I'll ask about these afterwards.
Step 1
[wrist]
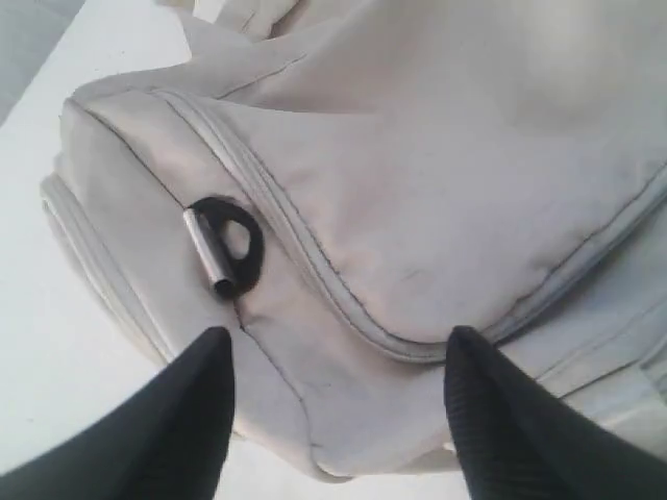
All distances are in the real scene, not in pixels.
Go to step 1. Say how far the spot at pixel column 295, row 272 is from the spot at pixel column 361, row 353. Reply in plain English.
My estimate is 3.8 cm.
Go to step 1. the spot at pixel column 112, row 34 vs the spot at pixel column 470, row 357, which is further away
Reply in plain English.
The spot at pixel column 112, row 34 is more distant.
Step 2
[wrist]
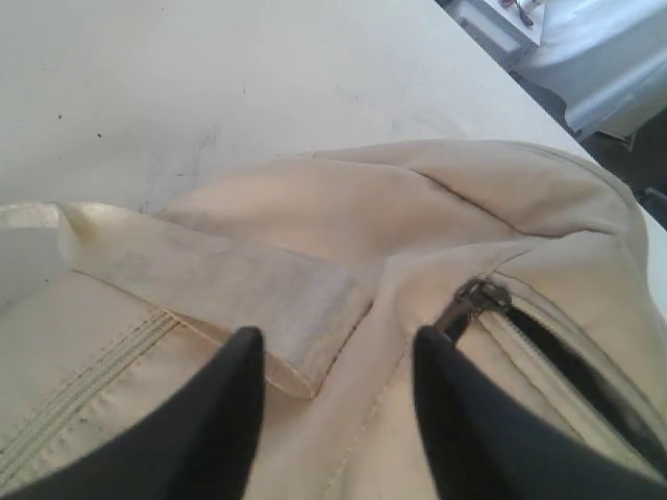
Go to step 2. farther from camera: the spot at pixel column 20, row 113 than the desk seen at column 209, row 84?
no
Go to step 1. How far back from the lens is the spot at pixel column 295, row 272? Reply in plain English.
18.9 cm or so.
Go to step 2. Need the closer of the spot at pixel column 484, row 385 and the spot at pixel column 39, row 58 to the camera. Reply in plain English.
The spot at pixel column 484, row 385, it seems.
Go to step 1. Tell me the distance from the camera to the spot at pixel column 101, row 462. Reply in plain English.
I'd estimate 6.7 cm.
